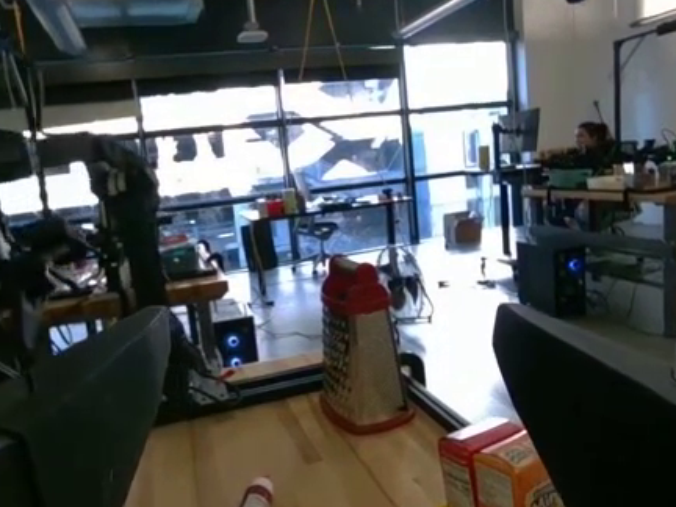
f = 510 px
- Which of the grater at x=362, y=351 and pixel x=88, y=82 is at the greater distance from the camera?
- Pixel x=88, y=82.
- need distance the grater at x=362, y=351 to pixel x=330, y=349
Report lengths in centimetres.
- 8 cm.
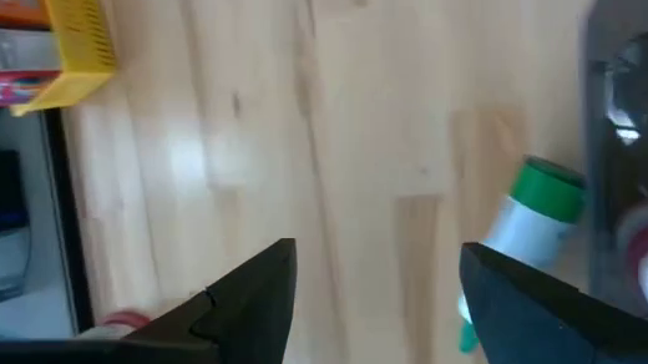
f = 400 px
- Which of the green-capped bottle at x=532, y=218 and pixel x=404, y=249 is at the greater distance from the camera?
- Pixel x=404, y=249.
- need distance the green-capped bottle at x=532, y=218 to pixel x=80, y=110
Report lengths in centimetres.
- 47 cm.
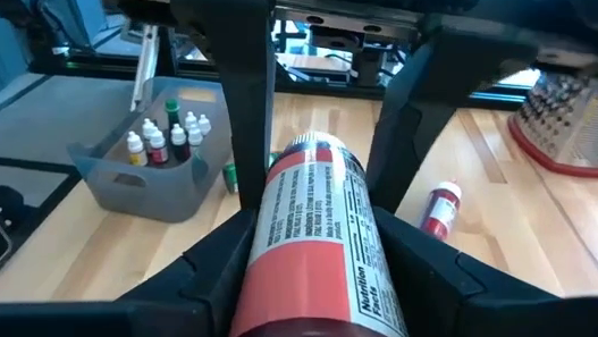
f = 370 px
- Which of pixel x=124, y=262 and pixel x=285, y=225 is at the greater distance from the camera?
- Pixel x=124, y=262.
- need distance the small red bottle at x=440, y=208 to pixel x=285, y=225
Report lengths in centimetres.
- 35 cm.
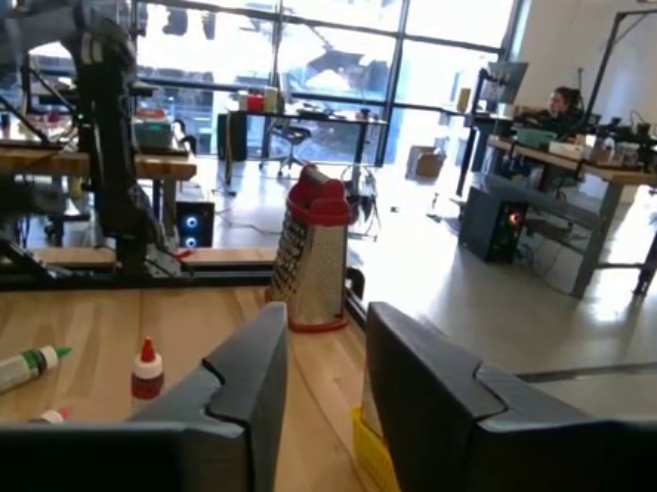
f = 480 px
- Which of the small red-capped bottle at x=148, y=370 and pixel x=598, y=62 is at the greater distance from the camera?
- Pixel x=598, y=62.
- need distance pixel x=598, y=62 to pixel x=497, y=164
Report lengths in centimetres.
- 136 cm.
